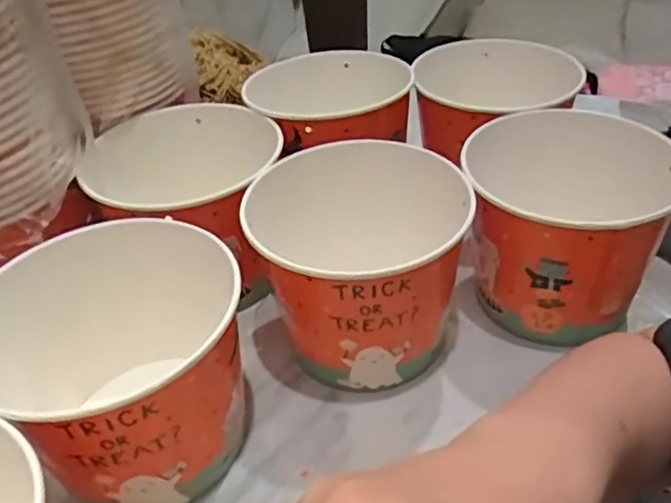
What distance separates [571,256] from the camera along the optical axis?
42.2 centimetres

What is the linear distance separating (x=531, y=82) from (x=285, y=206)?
326 mm

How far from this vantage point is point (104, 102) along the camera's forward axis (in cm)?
54.1

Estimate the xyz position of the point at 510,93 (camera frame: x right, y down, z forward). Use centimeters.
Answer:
(19.2, -17.3, 67.1)

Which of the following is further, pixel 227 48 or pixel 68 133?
pixel 227 48

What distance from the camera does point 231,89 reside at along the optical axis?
0.720m

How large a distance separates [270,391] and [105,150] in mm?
253

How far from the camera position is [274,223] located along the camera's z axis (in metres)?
0.508

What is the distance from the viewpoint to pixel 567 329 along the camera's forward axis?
0.483m

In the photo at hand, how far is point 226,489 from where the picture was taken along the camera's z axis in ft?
1.395

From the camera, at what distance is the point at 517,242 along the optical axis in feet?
1.434

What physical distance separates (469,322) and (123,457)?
28.6cm

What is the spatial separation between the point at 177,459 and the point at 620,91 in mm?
1032

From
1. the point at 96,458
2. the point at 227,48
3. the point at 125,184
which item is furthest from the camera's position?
the point at 227,48

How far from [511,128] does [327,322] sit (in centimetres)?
24.0

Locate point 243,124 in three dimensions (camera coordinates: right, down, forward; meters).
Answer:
(-0.086, -0.119, 0.583)

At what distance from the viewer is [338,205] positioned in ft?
1.662

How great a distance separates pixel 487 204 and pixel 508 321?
11.5cm

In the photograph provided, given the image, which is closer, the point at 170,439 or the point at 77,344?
the point at 170,439

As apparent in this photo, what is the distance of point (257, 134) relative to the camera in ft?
1.946

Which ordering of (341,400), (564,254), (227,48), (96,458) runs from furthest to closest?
1. (227,48)
2. (341,400)
3. (564,254)
4. (96,458)

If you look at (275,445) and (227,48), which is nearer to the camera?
(275,445)

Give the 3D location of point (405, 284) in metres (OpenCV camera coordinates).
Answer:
(0.045, 0.021, 0.397)
